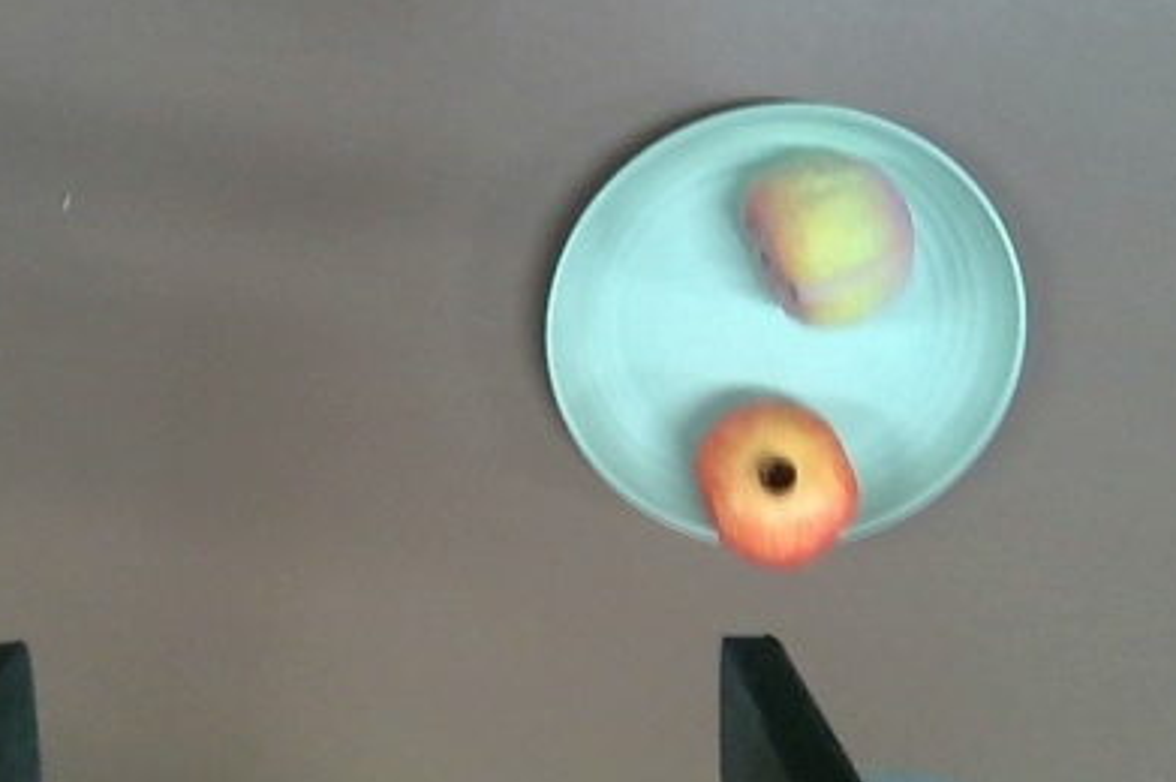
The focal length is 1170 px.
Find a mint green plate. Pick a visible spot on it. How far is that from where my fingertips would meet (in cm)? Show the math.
Where the fingertips would meet: at (378, 657), depth: about 16.4 cm
Mint green plate: at (666, 326), depth: about 58.1 cm
Forward = object depth - fingertip depth = 58.1 - 16.4 = 41.7 cm
Right of the fingertips: about 11.6 cm
Down from the fingertips: about -1.3 cm
Total distance = sqrt(forward^2 + right^2 + down^2) = sqrt(41.7^2 + 11.6^2 + (-1.3)^2) = 43.3 cm
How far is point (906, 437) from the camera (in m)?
0.578
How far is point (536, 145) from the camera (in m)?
0.571
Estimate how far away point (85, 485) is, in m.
0.655
